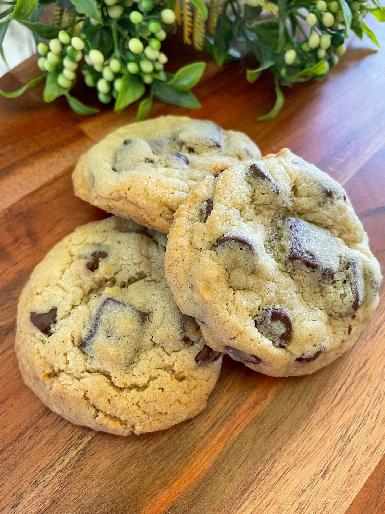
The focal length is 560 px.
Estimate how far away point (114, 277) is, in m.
0.223
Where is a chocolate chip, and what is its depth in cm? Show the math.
Location: (275, 326)
Edge pixels: (262, 310), (288, 342)
Size in pixels = √((288 − 262)² + (342 − 310)²) = 41 px
Actual size ≈ 1.5 cm
Distance from the camera = focal length × actual size ÷ size in pixels = 560 × 1.5 ÷ 41 = 20.5 cm
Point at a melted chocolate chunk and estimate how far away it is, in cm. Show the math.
Location: (100, 313)
Edge pixels: (79, 345), (132, 305)
Size in pixels = √((132 − 79)² + (345 − 305)²) = 66 px
Actual size ≈ 2.5 cm
Distance from the camera = focal length × actual size ÷ size in pixels = 560 × 2.5 ÷ 66 = 21.2 cm
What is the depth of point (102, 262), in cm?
22.4
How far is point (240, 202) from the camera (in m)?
0.203
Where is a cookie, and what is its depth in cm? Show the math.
Location: (111, 333)
Edge pixels: (62, 241), (162, 427)
Size in pixels = √((162 − 62)² + (427 − 241)²) = 211 px
Actual size ≈ 8.1 cm
Distance from the camera = focal length × actual size ÷ size in pixels = 560 × 8.1 ÷ 211 = 21.5 cm
